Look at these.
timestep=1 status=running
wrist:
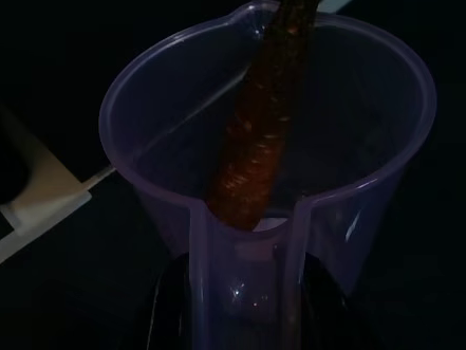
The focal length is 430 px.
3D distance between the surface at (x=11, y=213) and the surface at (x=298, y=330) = 61 cm
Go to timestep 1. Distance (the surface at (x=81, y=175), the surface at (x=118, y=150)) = 46 cm
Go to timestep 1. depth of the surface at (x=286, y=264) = 9 cm
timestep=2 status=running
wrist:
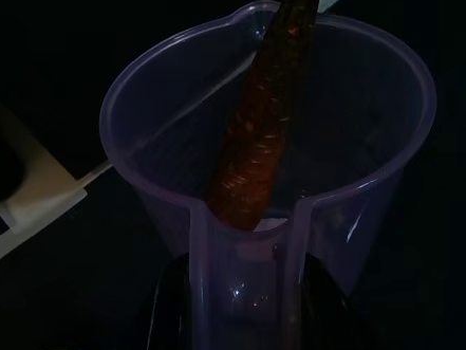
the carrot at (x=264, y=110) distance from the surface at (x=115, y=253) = 50 cm
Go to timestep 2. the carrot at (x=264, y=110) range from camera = 14 cm
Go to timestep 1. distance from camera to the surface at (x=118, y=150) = 13 cm
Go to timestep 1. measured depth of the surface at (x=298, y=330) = 8 cm
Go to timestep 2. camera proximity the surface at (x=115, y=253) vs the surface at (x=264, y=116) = the surface at (x=264, y=116)
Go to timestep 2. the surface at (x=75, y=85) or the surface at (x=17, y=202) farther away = the surface at (x=17, y=202)
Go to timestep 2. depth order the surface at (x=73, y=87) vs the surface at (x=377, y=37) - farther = the surface at (x=73, y=87)
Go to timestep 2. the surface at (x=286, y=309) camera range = 9 cm
